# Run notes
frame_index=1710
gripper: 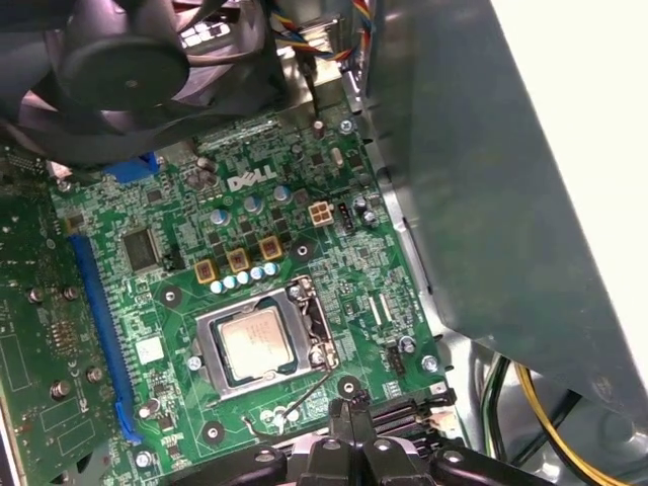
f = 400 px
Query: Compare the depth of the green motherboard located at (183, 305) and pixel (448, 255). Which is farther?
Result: the green motherboard located at (183, 305)
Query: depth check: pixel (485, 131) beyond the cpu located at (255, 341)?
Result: nope
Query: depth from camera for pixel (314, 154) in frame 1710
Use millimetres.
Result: 217 millimeters
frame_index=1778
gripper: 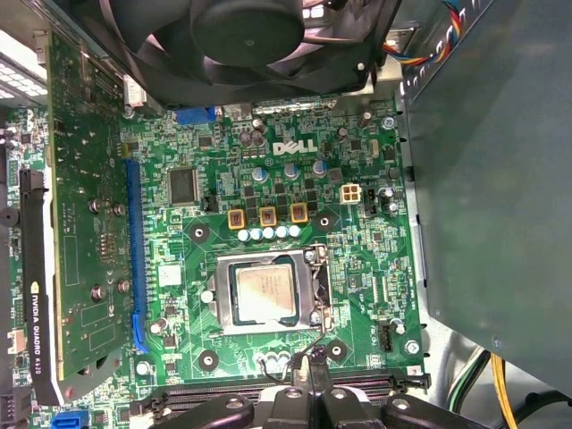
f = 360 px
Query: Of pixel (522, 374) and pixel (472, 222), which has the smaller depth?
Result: pixel (472, 222)
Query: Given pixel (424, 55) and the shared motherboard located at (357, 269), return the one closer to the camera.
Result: pixel (424, 55)
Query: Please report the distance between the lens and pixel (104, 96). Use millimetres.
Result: 187 millimeters
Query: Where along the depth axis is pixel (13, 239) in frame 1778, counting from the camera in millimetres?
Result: 214 millimeters
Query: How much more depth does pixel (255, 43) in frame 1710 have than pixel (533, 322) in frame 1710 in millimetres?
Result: 37 millimeters
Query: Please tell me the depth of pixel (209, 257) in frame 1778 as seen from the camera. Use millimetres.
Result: 212 millimeters
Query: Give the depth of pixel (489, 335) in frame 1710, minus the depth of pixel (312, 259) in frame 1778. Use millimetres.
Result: -64 millimeters
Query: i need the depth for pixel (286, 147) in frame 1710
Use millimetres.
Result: 219 millimeters
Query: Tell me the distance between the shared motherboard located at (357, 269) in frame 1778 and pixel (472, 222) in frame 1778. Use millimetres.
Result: 74 millimeters
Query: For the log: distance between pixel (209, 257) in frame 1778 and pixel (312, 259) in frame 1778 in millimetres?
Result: 61 millimeters
